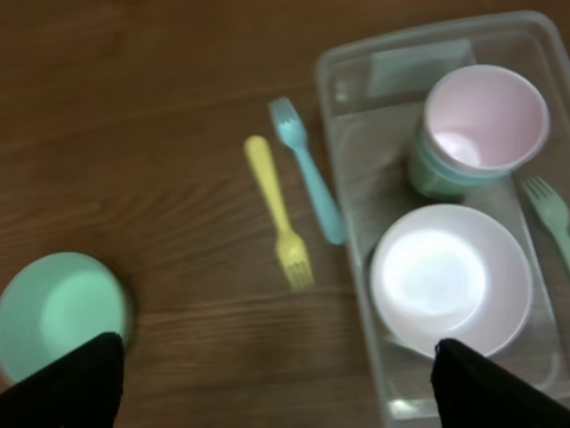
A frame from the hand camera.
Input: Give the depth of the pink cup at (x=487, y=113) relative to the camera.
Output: It's roughly 10.4 in from the lens.
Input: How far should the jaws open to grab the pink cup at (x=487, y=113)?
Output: I'd put it at 3.2 in.
